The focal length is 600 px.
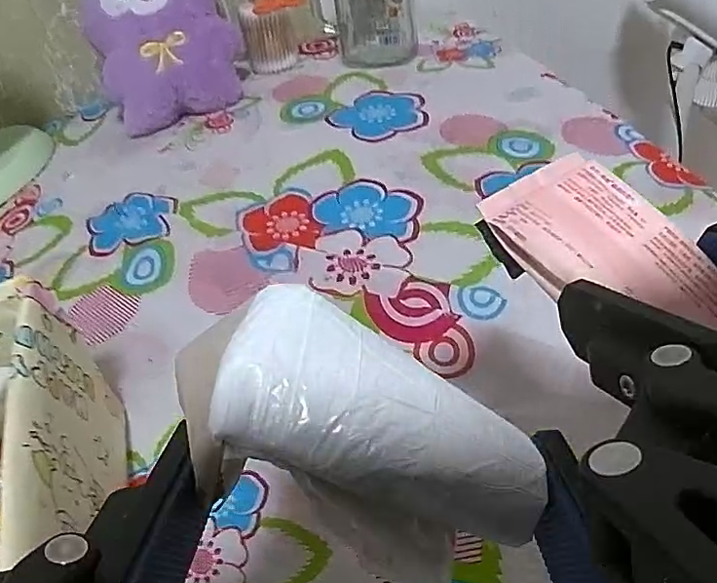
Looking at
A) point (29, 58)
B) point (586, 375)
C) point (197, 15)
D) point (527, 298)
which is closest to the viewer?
point (586, 375)

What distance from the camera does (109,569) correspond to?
0.073 meters

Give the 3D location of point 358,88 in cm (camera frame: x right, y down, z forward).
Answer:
(-0.1, -18.8, 53.3)

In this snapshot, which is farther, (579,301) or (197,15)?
(197,15)

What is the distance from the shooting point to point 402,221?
37.4 cm

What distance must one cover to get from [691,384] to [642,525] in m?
0.032

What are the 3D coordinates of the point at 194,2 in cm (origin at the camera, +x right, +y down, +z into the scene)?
(-15.6, -27.2, 50.5)

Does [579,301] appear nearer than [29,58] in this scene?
Yes

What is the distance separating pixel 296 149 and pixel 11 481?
14.09 inches

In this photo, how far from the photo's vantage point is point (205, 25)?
510mm

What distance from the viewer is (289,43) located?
58.6cm

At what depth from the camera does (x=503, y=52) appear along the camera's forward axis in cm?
56.2

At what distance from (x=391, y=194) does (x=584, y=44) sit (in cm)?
56.8

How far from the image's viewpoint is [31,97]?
0.594 meters

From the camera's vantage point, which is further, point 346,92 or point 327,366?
point 346,92

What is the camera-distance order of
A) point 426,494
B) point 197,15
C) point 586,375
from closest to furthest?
point 426,494
point 586,375
point 197,15

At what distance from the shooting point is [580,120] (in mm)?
444

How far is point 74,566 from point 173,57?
1.687 feet

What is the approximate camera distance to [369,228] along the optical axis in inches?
14.68

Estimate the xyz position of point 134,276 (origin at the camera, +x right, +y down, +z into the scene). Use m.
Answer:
(-0.146, -0.009, 0.373)

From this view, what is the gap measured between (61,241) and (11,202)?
0.403 feet

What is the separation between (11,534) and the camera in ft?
0.446

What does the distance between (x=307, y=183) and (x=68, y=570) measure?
1.213ft
